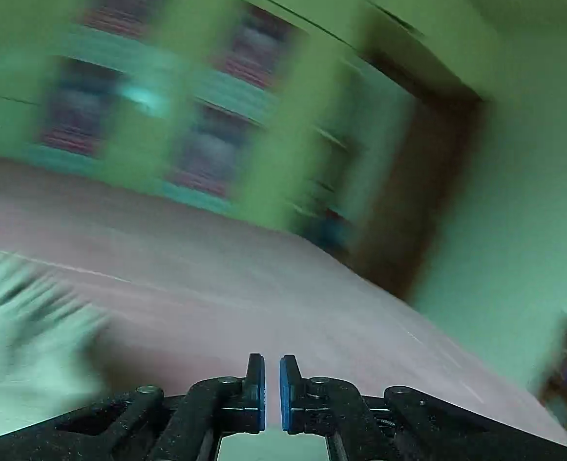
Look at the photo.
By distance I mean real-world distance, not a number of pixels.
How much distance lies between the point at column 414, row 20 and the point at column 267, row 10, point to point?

4.1 feet

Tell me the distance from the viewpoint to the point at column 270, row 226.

7.8 feet

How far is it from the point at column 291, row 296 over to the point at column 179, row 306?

0.9 feet

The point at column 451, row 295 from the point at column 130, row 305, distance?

9.1 feet

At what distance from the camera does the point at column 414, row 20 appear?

7.9 feet

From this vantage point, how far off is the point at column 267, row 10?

6.4 feet

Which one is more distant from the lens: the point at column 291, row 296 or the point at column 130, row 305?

the point at column 291, row 296

